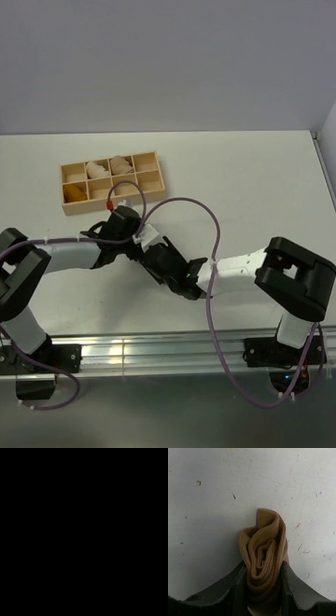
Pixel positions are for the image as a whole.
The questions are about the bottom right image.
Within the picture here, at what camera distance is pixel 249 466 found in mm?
135

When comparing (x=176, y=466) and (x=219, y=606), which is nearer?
(x=219, y=606)

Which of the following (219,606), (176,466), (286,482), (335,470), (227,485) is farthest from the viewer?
(335,470)

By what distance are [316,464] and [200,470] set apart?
4.25 inches

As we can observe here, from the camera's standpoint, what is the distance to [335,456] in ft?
0.595

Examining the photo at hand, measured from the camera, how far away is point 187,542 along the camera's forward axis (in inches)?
5.05

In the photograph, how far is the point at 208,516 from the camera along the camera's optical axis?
0.428 feet

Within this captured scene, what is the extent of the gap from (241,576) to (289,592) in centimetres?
3.3

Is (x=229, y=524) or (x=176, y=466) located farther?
(x=229, y=524)

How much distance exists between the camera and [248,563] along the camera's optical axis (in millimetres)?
131

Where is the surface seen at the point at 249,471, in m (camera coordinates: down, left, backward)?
(-0.043, 0.002, -0.136)

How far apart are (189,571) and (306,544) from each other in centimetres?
12.5

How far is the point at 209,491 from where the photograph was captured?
0.125 meters

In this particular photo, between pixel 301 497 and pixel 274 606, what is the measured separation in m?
0.101

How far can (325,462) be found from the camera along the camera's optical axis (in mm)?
177

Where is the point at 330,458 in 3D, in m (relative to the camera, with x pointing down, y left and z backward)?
(-0.073, -0.077, -0.179)

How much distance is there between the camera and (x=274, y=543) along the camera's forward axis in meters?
0.145
